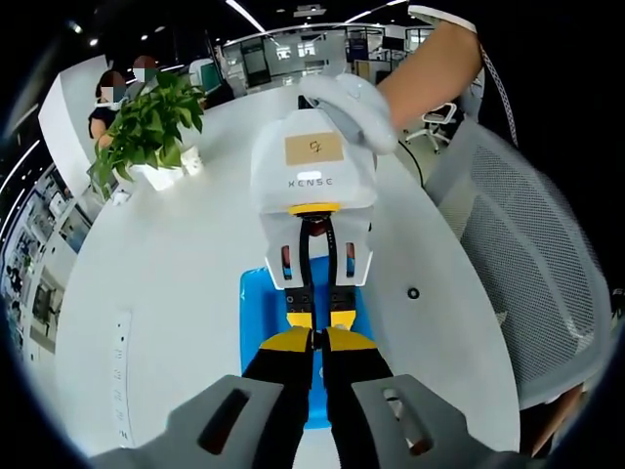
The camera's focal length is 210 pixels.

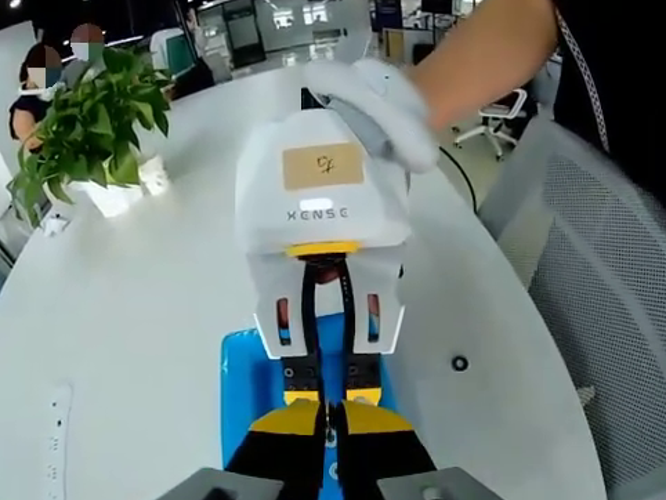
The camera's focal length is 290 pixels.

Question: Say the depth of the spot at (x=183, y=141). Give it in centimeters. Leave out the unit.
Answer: 72.9

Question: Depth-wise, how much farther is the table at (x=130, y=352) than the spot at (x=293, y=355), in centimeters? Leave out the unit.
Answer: 11.4

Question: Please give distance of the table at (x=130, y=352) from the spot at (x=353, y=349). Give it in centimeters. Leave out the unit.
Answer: 28.3

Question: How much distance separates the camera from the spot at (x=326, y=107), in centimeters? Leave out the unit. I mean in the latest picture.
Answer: 10.4

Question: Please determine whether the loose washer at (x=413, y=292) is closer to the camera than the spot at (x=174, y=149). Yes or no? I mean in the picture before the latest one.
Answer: yes

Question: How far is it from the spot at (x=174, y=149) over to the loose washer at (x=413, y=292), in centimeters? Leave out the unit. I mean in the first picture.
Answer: 56.6

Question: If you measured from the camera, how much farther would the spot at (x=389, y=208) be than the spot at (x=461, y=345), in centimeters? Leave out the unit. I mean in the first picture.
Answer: 14.9

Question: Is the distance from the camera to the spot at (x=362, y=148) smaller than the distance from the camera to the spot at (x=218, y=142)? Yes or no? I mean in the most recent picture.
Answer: yes

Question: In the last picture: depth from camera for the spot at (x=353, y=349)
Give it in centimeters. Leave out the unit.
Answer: 15.3

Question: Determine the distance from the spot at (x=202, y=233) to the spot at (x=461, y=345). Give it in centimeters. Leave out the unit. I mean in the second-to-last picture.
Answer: 43.7

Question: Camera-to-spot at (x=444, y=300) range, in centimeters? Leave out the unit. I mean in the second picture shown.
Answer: 27.6

